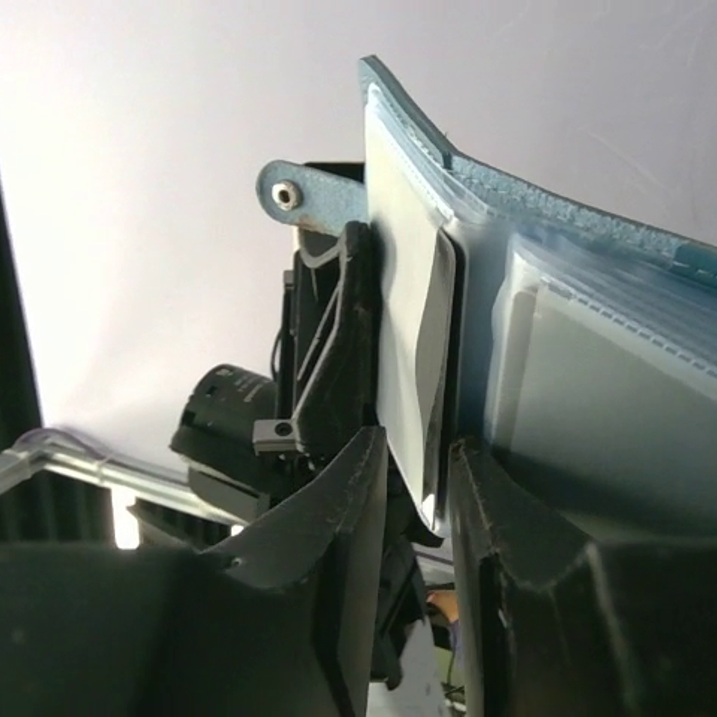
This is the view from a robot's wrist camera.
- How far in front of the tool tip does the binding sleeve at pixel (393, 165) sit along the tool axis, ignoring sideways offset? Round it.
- 0.04 metres in the pointing direction.
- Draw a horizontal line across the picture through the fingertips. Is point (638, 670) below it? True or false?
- True.
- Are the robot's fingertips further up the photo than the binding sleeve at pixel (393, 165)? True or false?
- False.
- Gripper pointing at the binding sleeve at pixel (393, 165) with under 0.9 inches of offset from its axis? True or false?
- False.
